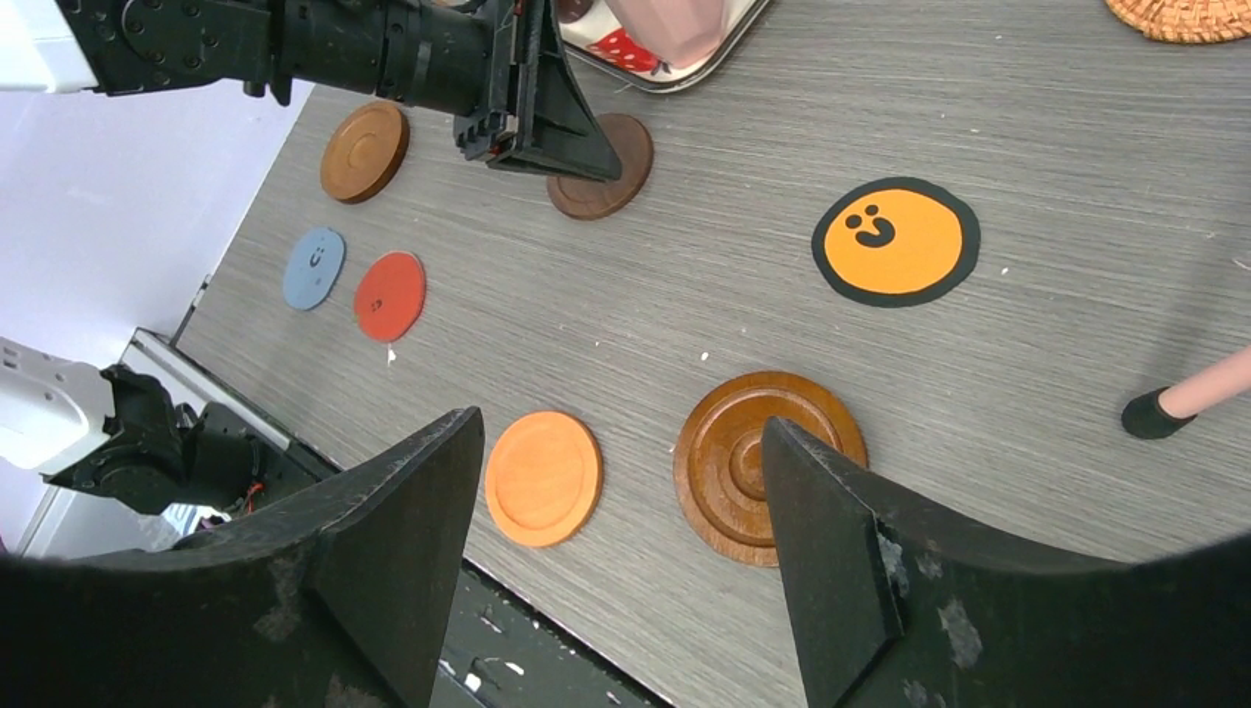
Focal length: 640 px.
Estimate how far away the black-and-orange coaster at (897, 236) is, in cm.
34.9
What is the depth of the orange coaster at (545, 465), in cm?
42.0
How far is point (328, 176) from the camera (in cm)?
63.8
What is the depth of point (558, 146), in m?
0.40
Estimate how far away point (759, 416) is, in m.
0.37
